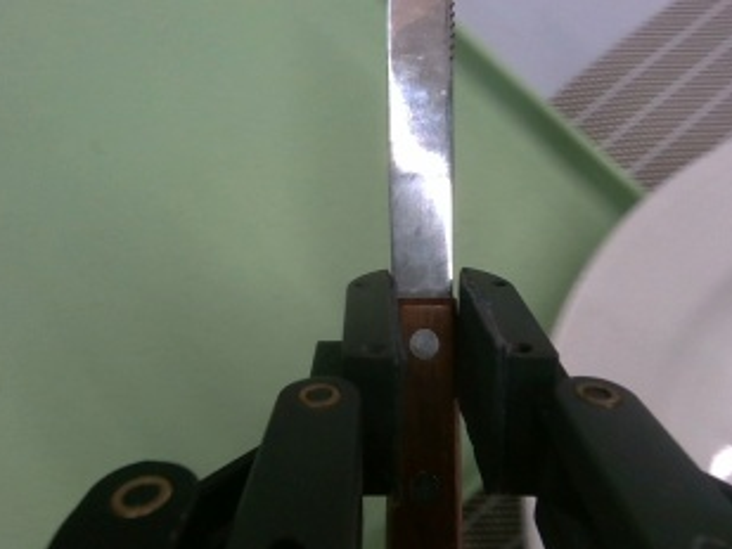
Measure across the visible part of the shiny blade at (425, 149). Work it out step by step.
Physical size ~ 1.1 cm
Endpoints: (392, 149), (451, 149)
Size in pixels = 451 - 392 = 59 px
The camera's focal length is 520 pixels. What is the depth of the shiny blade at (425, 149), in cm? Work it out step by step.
Distance = focal length * physical size / size in pixels = 520 * 1.1 / 59 = 9.7 cm
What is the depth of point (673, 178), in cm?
13.8
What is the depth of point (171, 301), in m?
0.180
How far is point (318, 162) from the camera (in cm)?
18.8
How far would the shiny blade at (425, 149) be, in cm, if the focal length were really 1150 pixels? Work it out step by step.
Distance = focal length * physical size / size in pixels = 1150 * 1.1 / 59 = 21.4 cm
